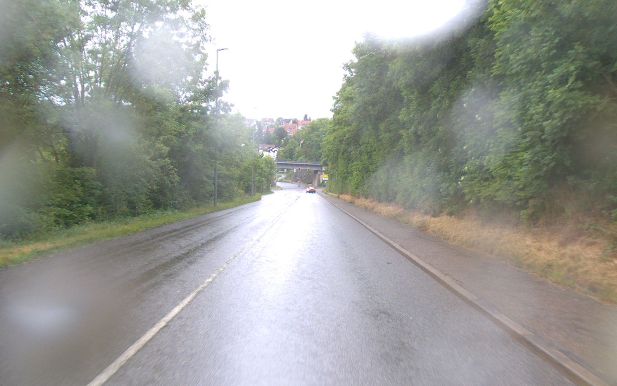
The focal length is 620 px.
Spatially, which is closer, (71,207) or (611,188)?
(611,188)

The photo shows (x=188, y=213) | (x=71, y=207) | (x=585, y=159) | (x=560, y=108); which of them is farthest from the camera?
(x=188, y=213)

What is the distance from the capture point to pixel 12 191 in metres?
17.4

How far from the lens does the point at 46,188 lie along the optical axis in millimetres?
18564

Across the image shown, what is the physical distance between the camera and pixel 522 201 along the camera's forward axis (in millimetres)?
15364

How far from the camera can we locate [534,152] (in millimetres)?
14046

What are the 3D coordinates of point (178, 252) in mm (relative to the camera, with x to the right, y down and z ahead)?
(-3007, 1313, 14456)

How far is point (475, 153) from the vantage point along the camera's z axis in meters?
19.3

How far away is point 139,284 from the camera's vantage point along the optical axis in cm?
985

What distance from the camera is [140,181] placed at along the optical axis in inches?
1093

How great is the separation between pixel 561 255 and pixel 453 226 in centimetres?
870

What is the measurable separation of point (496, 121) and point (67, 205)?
14793mm

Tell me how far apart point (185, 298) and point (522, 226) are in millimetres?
9739

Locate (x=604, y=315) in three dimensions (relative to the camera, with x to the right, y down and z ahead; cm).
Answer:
(366, 144, 752)

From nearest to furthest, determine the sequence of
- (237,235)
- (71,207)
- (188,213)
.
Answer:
(237,235) < (71,207) < (188,213)

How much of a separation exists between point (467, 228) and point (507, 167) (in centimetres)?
366

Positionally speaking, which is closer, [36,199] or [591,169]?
[591,169]

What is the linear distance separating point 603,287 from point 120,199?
19252 mm

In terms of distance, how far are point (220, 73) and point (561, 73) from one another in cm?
2866

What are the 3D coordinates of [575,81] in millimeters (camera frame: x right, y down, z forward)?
(5701, -2267, 12972)

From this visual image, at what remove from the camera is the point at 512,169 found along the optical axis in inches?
635

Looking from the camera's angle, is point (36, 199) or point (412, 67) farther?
point (412, 67)

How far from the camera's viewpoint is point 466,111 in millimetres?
22737
